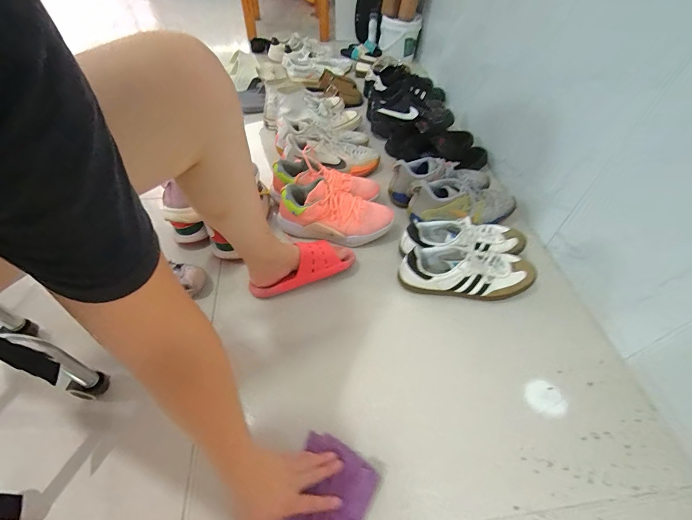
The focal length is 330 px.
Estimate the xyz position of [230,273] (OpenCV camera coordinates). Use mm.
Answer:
(-277, 31, 801)

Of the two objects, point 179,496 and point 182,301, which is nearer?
point 182,301

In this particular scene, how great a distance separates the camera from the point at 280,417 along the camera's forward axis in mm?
589

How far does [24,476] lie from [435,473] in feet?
2.133

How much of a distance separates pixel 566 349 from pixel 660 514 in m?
0.270

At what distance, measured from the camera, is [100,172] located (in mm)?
214

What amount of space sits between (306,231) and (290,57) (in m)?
1.256

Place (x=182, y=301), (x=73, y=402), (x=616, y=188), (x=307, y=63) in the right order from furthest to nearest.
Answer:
(x=307, y=63), (x=616, y=188), (x=73, y=402), (x=182, y=301)

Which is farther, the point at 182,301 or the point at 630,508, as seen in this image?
the point at 630,508

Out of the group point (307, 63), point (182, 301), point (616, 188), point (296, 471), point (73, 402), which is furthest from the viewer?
point (307, 63)

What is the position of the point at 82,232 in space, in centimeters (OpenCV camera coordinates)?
(-16.5, -1.8, 21.0)

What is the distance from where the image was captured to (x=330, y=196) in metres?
0.826

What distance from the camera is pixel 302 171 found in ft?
2.885

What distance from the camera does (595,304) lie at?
28.54 inches

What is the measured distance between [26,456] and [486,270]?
90.7cm

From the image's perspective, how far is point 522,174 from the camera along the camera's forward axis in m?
0.959

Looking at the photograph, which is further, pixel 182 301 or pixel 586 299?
pixel 586 299

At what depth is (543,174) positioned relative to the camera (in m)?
0.897

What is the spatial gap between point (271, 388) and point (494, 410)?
414 mm

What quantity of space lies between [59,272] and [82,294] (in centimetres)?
2.3

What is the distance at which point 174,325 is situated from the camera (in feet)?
1.006

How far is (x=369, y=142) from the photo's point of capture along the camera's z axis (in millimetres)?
1231

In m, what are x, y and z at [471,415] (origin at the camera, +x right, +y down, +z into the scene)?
(0.229, 0.284, 0.607)
